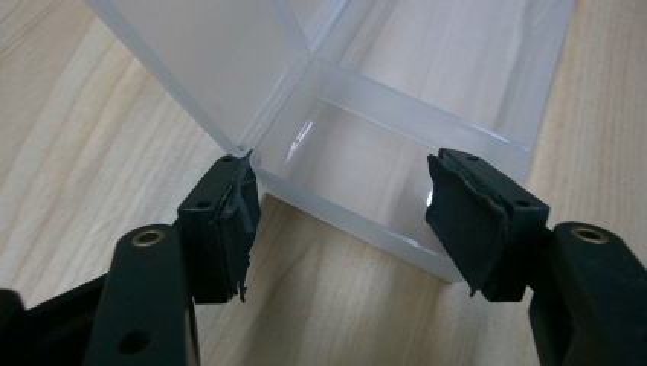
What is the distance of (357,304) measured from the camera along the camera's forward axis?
0.097 metres

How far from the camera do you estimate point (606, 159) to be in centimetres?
11.7

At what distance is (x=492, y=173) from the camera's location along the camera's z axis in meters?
0.076

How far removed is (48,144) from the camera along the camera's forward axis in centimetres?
11.2

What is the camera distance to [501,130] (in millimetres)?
117

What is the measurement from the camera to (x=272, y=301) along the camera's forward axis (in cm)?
9.7

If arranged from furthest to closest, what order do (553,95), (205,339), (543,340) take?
(553,95) → (205,339) → (543,340)

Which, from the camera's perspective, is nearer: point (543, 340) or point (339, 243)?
point (543, 340)

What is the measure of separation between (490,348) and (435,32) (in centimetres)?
11.7

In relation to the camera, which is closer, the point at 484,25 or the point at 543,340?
the point at 543,340

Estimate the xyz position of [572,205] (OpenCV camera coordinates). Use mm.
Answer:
(84, 7, 111)

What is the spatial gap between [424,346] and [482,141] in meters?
0.067

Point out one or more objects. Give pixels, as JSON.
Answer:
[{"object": "clear plastic box", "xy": [366, 183]}]

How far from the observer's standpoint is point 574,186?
0.113 metres

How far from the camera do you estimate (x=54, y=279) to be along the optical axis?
97 mm

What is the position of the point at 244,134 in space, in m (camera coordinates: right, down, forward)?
(-0.022, -0.014, 0.094)

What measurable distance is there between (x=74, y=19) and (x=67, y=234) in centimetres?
8.9

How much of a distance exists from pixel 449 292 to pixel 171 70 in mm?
94
